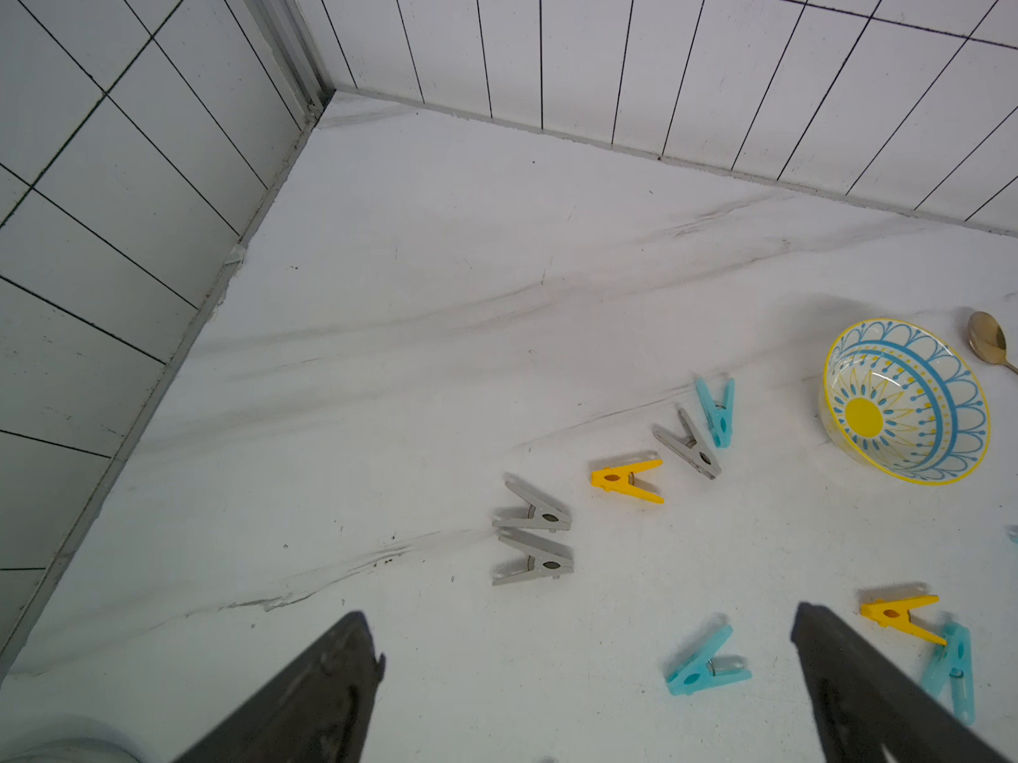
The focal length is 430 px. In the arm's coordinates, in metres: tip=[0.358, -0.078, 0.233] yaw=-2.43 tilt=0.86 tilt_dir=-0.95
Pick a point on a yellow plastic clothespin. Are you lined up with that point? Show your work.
Yellow plastic clothespin: pixel (614, 478)
Spot straight below the gripper: (540, 587)
Error right in the image ≈ 0.054 m
Error up in the image ≈ 0.071 m
Image right, in the arm's axes = (cos(yaw), sin(yaw)) = (cos(-2.43), sin(-2.43)) = (-0.757, -0.653)
Image up, in the arm's axes = (-sin(yaw), cos(yaw)) = (0.653, -0.757)
Move = error right × image right + error up × image up = 0.054 × (-0.757, -0.653) + 0.071 × (0.653, -0.757) = (0.005, -0.089) m
Target = tip + move = (0.358, -0.078) + (0.005, -0.089) = (0.363, -0.167) m
Distance to move = √(0.005² + (-0.089)²) = 0.089 m
Lined up (within 0.02 m)? 0.089 ≥ 0.02, so no
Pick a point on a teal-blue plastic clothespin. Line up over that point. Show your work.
Teal-blue plastic clothespin: pixel (950, 669)
Spot straight below the gripper: (540, 587)
Error right in the image ≈ 0.281 m
Error up in the image ≈ -0.049 m
Image right, in the arm's axes = (cos(yaw), sin(yaw)) = (cos(-2.43), sin(-2.43)) = (-0.757, -0.653)
Image up, in the arm's axes = (-sin(yaw), cos(yaw)) = (0.653, -0.757)
Move = error right × image right + error up × image up = 0.281 × (-0.757, -0.653) + (-0.049) × (0.653, -0.757) = (-0.245, -0.146) m
Target = tip + move = (0.358, -0.078) + (-0.245, -0.146) = (0.113, -0.224) m
Distance to move = √((-0.245)² + (-0.146)²) = 0.285 m
Lined up already (within 0.02 m)? 0.285 ≥ 0.02, so no
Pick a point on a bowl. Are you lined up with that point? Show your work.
Bowl: pixel (903, 406)
Spot straight below the gripper: (540, 587)
Error right in the image ≈ 0.294 m
Error up in the image ≈ 0.127 m
Image right, in the arm's axes = (cos(yaw), sin(yaw)) = (cos(-2.43), sin(-2.43)) = (-0.757, -0.653)
Image up, in the arm's axes = (-sin(yaw), cos(yaw)) = (0.653, -0.757)
Move = error right × image right + error up × image up = 0.294 × (-0.757, -0.653) + 0.127 × (0.653, -0.757) = (-0.140, -0.288) m
Target = tip + move = (0.358, -0.078) + (-0.140, -0.288) = (0.218, -0.366) m
Distance to move = √((-0.140)² + (-0.288)²) = 0.320 m
Lined up (within 0.02 m)? 0.320 ≥ 0.02, so no
